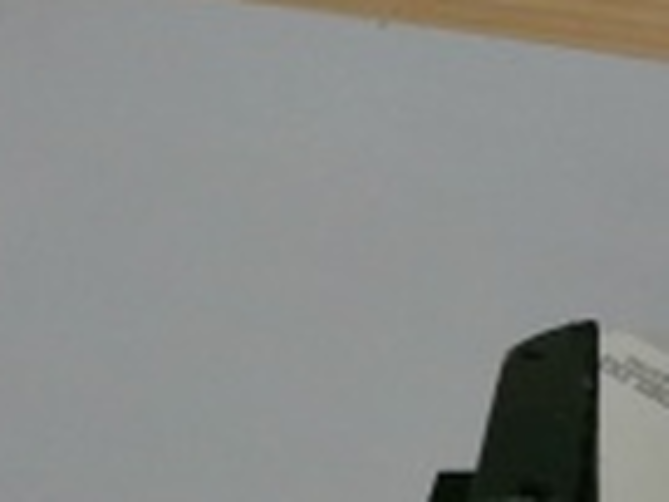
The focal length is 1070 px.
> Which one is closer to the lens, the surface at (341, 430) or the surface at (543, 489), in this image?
surface at (543, 489)
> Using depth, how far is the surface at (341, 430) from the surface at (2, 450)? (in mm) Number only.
69
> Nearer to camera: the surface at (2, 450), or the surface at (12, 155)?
surface at (2, 450)
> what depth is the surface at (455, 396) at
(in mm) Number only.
198
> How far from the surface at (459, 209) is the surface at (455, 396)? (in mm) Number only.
50
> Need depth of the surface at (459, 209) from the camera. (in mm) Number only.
232
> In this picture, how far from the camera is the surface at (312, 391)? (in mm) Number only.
211
